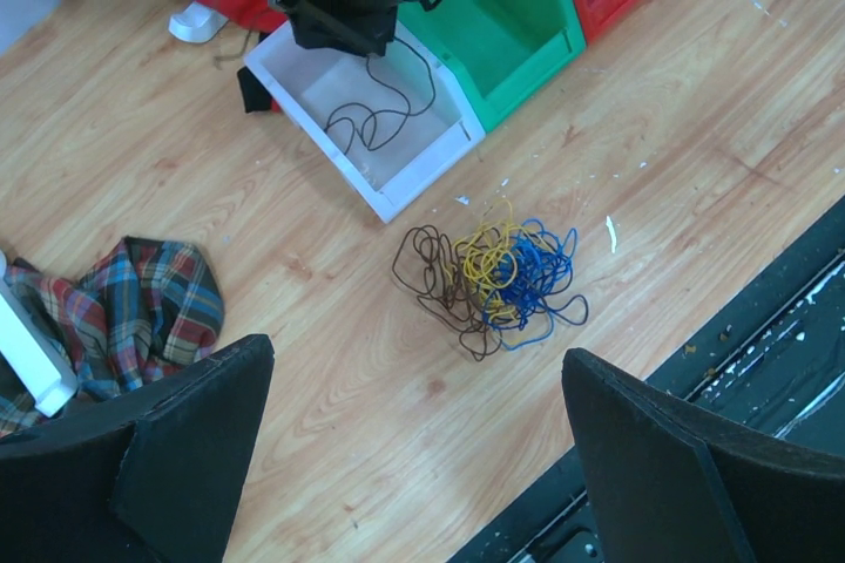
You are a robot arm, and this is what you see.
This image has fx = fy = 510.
> The white bin located at column 316, row 79 stays put; if you carried the plaid cloth located at column 129, row 321 there, would you move it right or left across the image?
[A] right
[B] left
[A] right
> which way should the gripper go, right or left, to give the green bin located at column 502, row 41 more room?
[A] left
[B] right
[A] left
> Judging by the image, which way, down or up, should the plaid cloth located at column 129, row 321 go to reach the green bin located at column 502, row 41?
[A] down
[B] up
[B] up
> Would the fingertips undershoot the plaid cloth located at column 129, row 321 if the gripper advanced 40 centimeters?
[A] Yes
[B] No
[B] No
